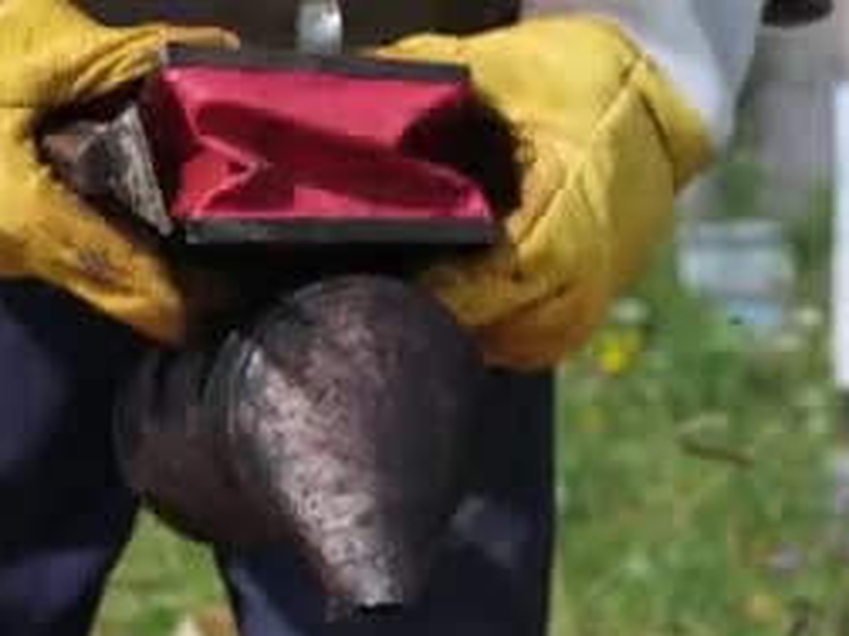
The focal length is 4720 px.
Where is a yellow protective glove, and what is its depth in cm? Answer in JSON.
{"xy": [569, 180], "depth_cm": 256.6}
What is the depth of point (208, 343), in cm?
252.7
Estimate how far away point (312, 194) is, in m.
2.458
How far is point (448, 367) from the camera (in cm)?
243.5
